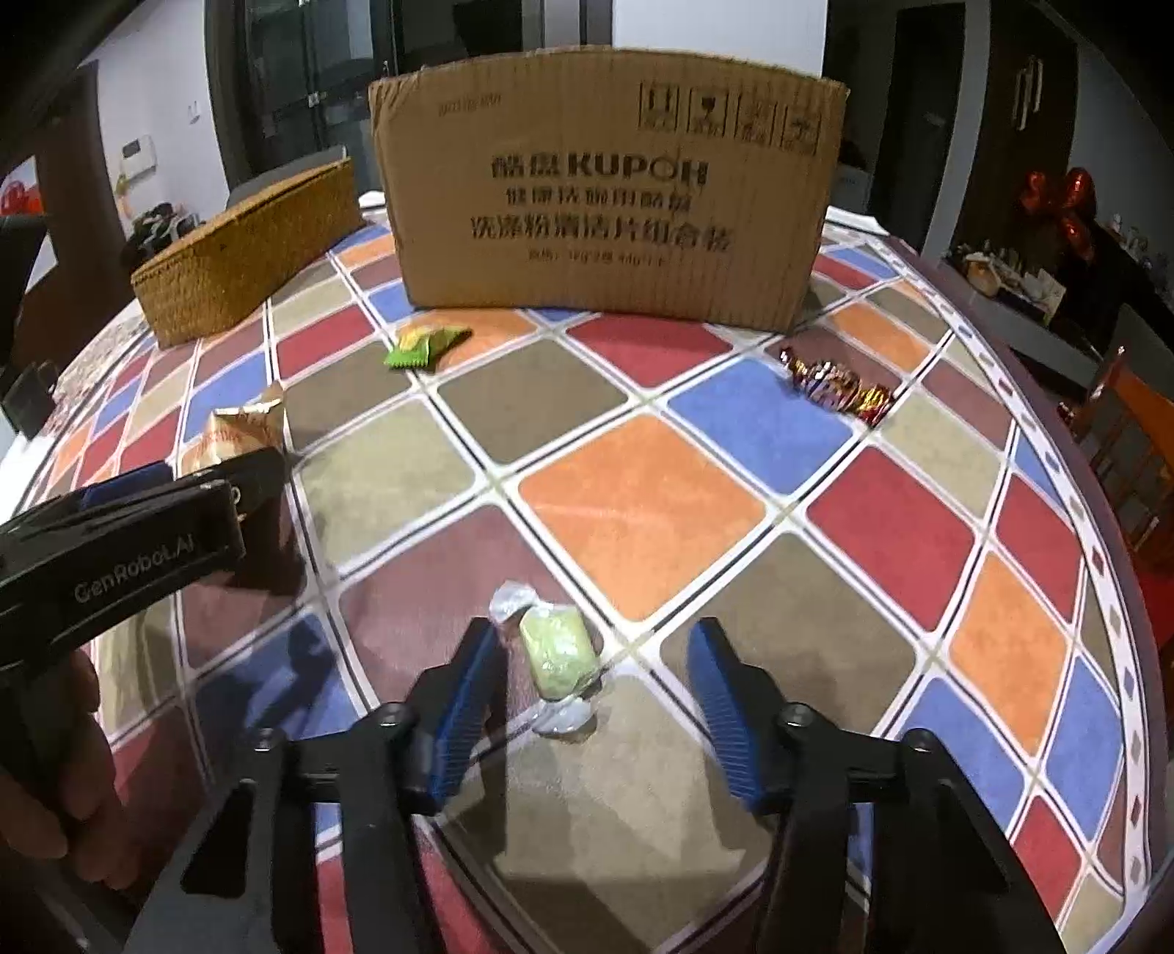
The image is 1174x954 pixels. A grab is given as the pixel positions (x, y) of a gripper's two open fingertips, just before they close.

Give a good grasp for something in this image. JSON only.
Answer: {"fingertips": [[488, 682], [616, 606]]}

